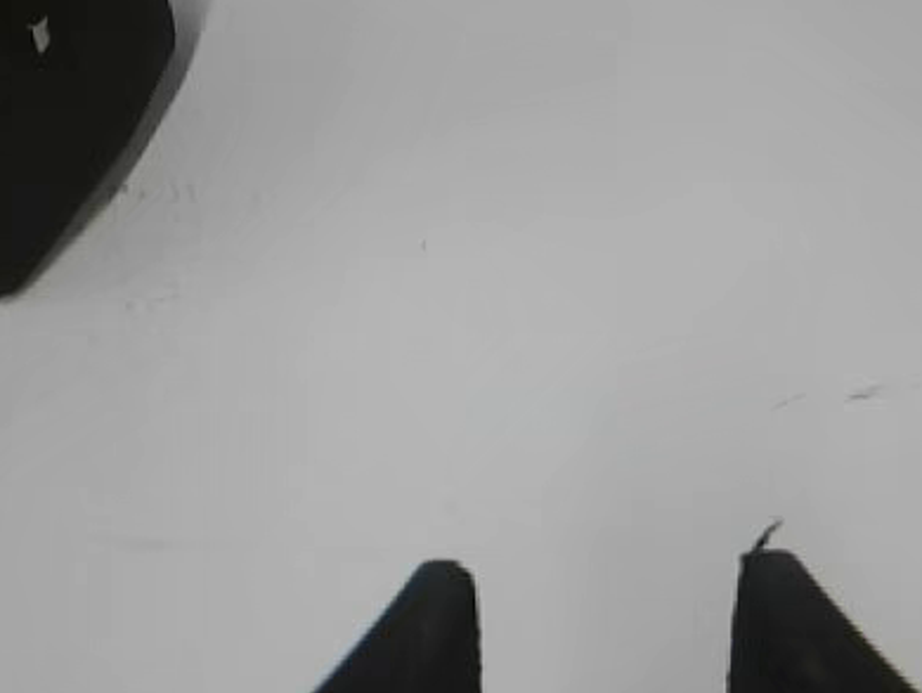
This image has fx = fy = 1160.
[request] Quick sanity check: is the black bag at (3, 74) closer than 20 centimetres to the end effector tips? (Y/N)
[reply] N
